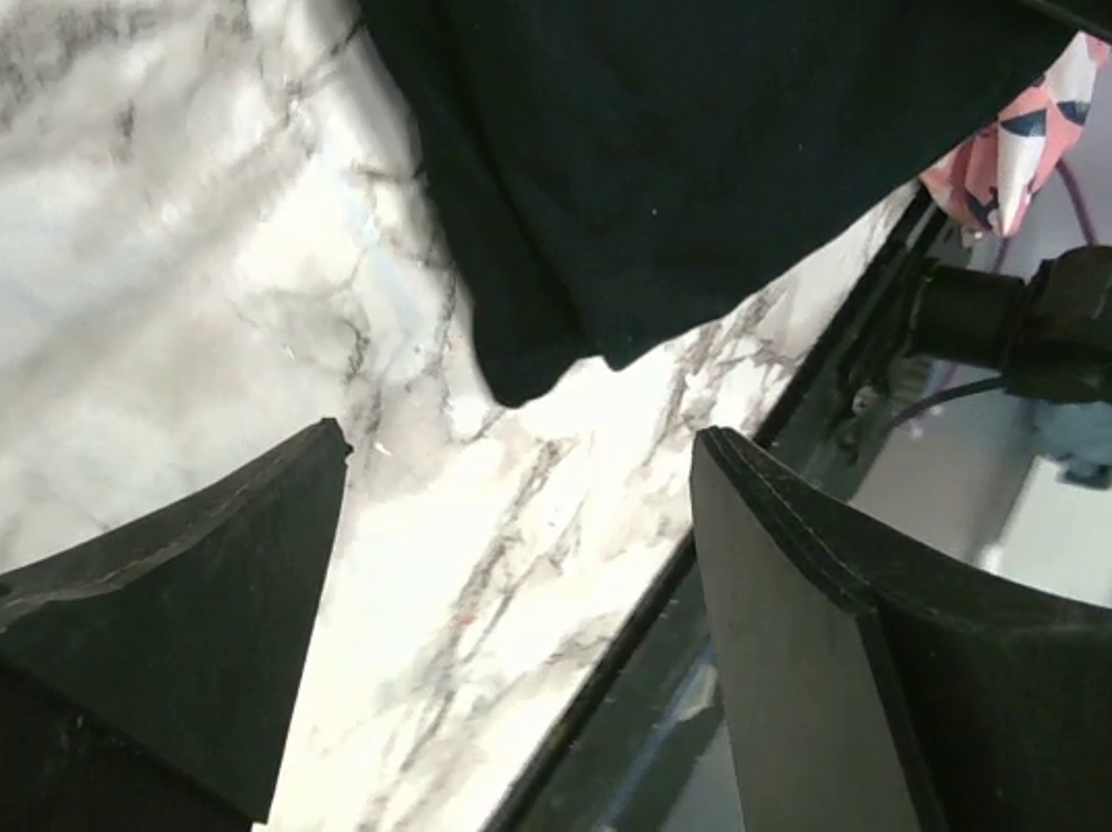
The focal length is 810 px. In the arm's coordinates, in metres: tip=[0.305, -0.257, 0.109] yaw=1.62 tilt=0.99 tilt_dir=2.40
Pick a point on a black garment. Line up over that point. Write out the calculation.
Black garment: at (671, 56)
Going straight down, the gripper lands at: (272, 359)
Error right in the image ≈ 0.105 m
Error up in the image ≈ 0.078 m
Image right, in the arm's axes = (cos(yaw), sin(yaw)) = (cos(1.62), sin(1.62)) = (-0.049, 0.999)
Image up, in the arm's axes = (-sin(yaw), cos(yaw)) = (-0.999, -0.049)
Move = error right · image right + error up · image up = 0.105 · (-0.049, 0.999) + 0.078 · (-0.999, -0.049) = (-0.083, 0.101) m
Target = tip + move = (0.305, -0.257) + (-0.083, 0.101) = (0.222, -0.156) m
Length of the move = √((-0.083)² + 0.101²) = 0.131 m
Lined up before the move (within 0.02 m)? 0.131 ≥ 0.02, so no
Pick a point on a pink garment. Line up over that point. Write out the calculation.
Pink garment: at (986, 181)
Going straight down, the gripper lands at: (272, 359)
Error right in the image ≈ 0.420 m
Error up in the image ≈ 0.031 m
Image right, in the arm's axes = (cos(yaw), sin(yaw)) = (cos(1.62), sin(1.62)) = (-0.049, 0.999)
Image up, in the arm's axes = (-sin(yaw), cos(yaw)) = (-0.999, -0.049)
Move = error right · image right + error up · image up = 0.420 · (-0.049, 0.999) + 0.031 · (-0.999, -0.049) = (-0.052, 0.418) m
Target = tip + move = (0.305, -0.257) + (-0.052, 0.418) = (0.253, 0.161) m
Length of the move = √((-0.052)² + 0.418²) = 0.421 m
Lined up before the move (within 0.02 m)? 0.421 ≥ 0.02, so no
